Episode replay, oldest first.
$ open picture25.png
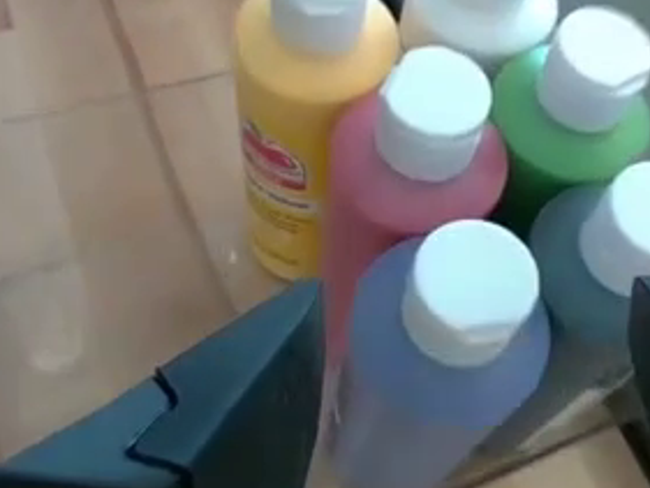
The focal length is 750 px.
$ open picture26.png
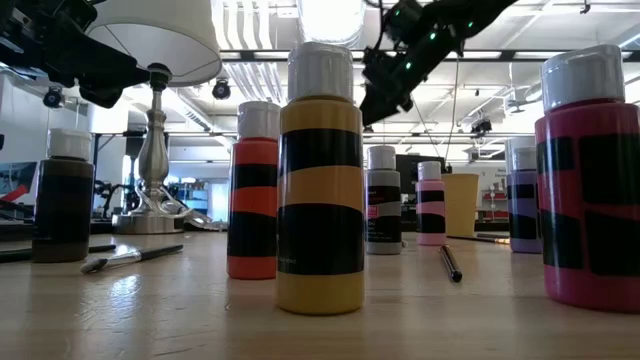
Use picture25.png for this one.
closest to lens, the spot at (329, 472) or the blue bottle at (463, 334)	The blue bottle at (463, 334).
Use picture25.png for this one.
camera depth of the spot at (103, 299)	33 cm.
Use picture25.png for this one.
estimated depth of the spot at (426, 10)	22 cm.
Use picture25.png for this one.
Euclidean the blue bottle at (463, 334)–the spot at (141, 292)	21 cm.
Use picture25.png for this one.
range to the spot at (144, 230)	35 cm.
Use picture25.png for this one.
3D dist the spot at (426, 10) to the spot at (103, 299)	19 cm.
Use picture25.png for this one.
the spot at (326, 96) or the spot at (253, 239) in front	The spot at (326, 96).
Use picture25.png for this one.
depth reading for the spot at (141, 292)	33 cm.
